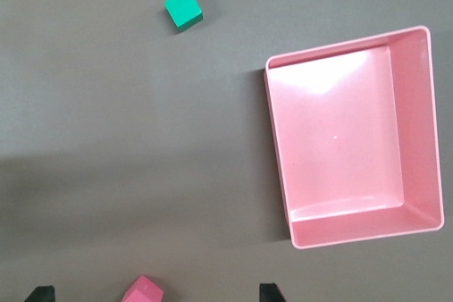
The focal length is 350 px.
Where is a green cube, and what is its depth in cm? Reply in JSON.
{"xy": [183, 9], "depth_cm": 58.0}
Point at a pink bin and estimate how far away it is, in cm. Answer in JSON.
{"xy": [352, 103], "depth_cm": 62.7}
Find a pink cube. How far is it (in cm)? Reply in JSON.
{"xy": [144, 296], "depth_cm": 67.3}
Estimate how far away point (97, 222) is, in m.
0.724
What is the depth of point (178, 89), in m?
0.655
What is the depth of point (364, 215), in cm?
64.4
